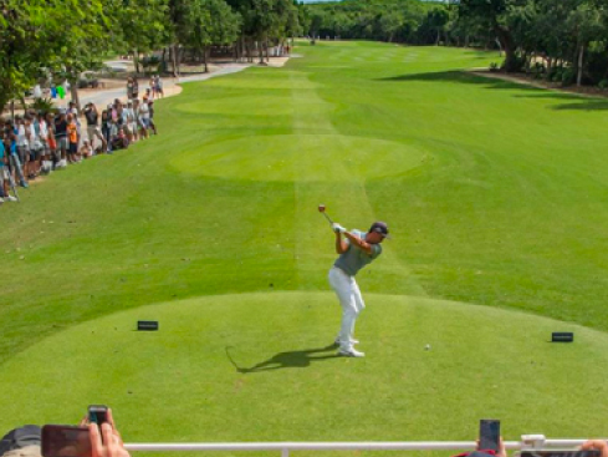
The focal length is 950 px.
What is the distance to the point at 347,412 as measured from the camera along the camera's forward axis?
29.9 feet

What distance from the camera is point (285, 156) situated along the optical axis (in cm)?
2674

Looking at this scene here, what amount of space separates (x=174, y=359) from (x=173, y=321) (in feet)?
4.94

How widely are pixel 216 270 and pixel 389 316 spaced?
410 centimetres

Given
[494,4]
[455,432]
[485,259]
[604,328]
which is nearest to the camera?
[455,432]

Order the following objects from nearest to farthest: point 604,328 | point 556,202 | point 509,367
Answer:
point 509,367 → point 604,328 → point 556,202

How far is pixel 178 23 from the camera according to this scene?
219ft

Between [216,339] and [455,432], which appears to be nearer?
[455,432]

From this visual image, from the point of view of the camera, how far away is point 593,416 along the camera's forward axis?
9.39 m

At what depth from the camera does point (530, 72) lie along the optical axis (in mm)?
71763

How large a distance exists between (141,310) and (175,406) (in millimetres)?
3648

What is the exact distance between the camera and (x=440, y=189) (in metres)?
23.6

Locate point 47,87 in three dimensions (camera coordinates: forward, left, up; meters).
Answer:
(48.90, 13.40, 7.40)

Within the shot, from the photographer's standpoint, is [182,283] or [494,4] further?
[494,4]

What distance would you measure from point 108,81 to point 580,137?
142ft

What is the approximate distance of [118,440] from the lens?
13.0 feet

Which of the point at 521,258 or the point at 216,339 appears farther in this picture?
the point at 521,258

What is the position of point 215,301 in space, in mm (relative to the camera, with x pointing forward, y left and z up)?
(12892, 1200, -997)

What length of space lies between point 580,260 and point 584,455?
1387 centimetres

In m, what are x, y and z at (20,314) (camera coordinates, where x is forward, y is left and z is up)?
(12.80, 3.91, -1.19)

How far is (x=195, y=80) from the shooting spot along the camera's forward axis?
64.8m

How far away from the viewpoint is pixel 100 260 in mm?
16741

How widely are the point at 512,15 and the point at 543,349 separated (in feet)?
199
